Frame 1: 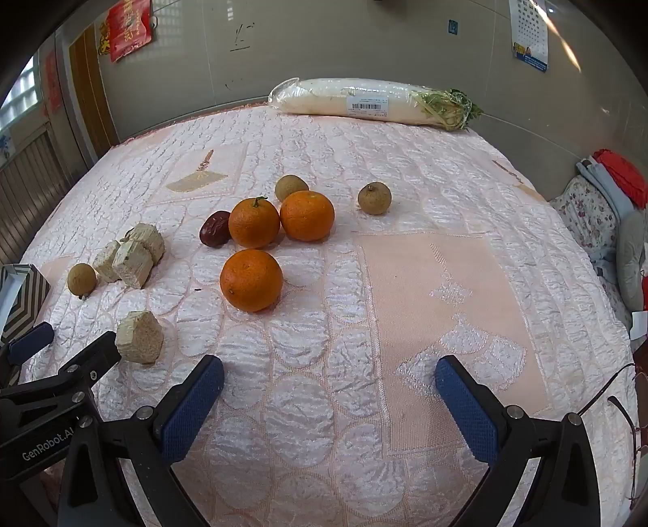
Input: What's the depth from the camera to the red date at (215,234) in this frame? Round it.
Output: 15cm
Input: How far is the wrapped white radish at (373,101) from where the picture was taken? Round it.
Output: 28cm
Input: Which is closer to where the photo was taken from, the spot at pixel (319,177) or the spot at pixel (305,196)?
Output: The spot at pixel (305,196)
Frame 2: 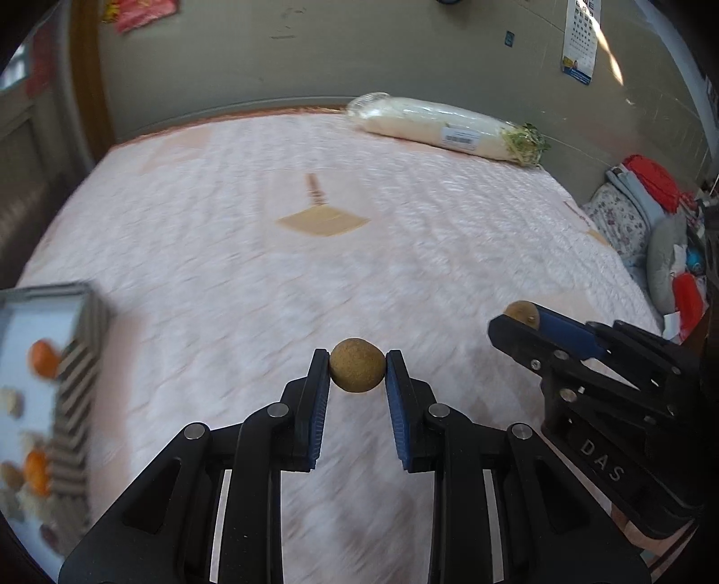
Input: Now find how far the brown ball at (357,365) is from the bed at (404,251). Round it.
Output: 13cm
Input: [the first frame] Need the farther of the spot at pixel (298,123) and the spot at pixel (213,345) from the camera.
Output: The spot at pixel (298,123)
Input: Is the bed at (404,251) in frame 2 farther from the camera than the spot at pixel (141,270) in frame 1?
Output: Yes
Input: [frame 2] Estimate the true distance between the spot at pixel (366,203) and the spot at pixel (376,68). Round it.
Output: 50cm
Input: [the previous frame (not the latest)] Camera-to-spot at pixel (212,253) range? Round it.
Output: 16cm
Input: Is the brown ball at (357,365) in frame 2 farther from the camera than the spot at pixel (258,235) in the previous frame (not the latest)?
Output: No
